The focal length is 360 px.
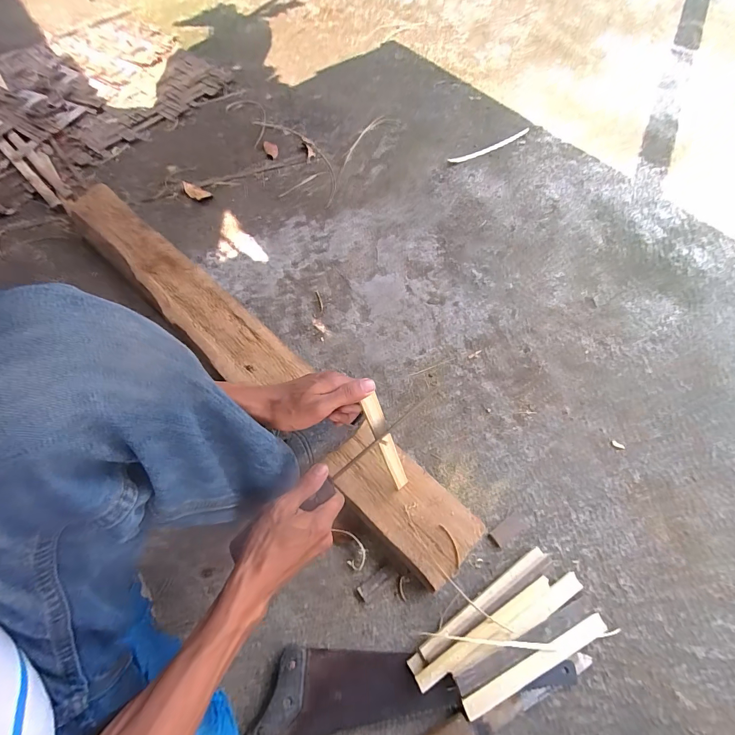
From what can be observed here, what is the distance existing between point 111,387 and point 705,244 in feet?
3.779

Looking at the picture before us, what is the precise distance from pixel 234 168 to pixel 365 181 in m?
0.376

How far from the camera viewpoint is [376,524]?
1.774ft

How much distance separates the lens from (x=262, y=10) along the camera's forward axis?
4.566 ft

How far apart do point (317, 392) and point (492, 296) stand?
0.558 m

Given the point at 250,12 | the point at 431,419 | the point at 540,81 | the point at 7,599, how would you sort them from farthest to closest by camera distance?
the point at 250,12
the point at 540,81
the point at 431,419
the point at 7,599

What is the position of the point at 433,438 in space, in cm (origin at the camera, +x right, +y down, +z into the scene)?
(11.9, 12.9, 65.6)

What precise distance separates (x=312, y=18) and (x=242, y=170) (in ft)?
2.835

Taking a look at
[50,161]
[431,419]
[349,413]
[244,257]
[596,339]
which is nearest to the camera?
[349,413]

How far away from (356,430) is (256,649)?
33.7 centimetres

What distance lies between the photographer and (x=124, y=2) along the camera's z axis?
1394 millimetres

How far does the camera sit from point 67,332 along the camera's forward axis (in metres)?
0.162

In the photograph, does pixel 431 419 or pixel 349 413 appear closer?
pixel 349 413

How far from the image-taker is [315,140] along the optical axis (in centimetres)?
106.6

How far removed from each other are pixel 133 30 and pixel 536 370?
180.8cm

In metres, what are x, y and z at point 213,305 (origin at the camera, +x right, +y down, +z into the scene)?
(-0.307, -0.124, 0.728)

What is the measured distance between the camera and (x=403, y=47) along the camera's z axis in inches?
50.20

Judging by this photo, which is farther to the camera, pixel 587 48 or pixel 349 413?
pixel 587 48

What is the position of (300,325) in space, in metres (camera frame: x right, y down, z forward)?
(-0.144, -0.090, 0.779)

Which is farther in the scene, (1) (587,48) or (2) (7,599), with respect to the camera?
(1) (587,48)

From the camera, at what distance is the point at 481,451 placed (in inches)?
25.30

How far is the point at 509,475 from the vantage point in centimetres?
62.3

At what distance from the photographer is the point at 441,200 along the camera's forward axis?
0.939 metres
